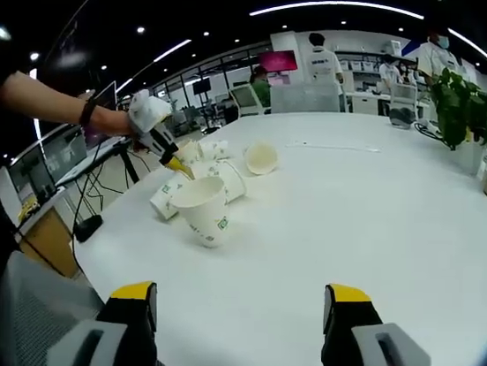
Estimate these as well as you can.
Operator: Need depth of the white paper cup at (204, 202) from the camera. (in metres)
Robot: 0.217 m
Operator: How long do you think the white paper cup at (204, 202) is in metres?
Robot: 0.092 m
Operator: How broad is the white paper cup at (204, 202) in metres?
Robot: 0.059 m
